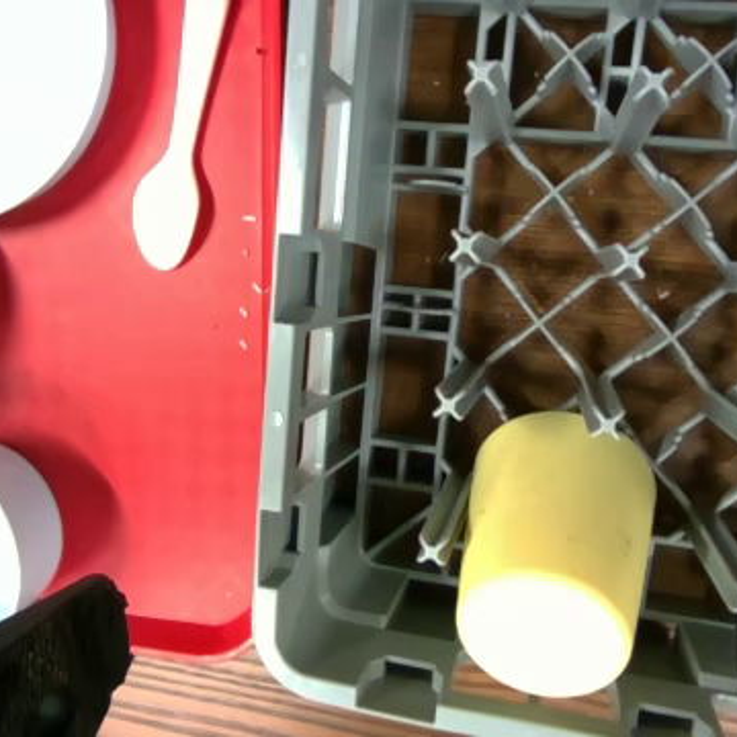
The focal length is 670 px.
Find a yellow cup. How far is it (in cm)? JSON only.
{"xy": [561, 508], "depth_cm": 21.9}
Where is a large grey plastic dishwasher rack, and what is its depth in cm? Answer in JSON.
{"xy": [361, 652], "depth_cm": 25.6}
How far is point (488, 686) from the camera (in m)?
0.258
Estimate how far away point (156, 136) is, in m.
0.322
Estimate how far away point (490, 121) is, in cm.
24.9
